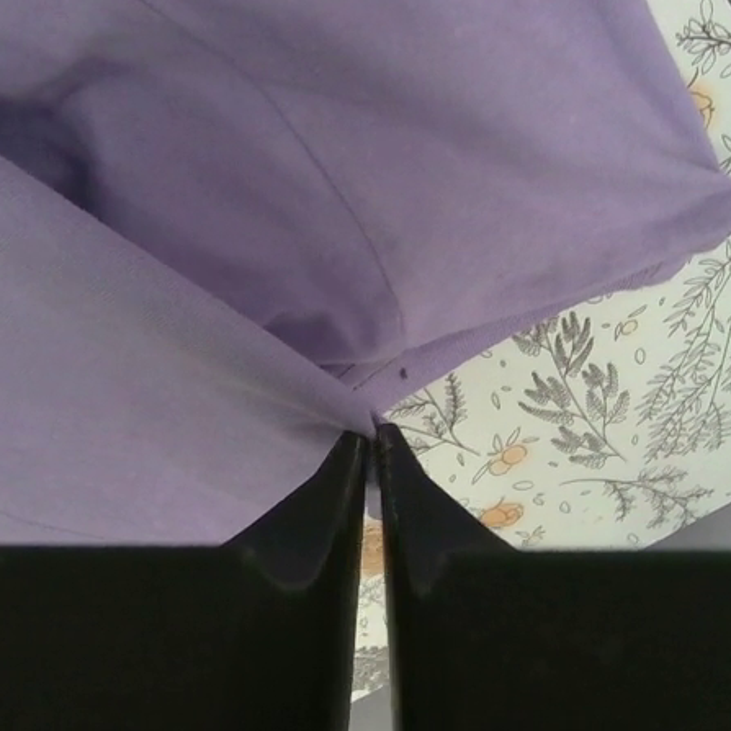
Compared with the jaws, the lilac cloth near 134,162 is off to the left.
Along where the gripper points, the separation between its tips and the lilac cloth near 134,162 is 5.1 centimetres.
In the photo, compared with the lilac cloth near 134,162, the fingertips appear lower.
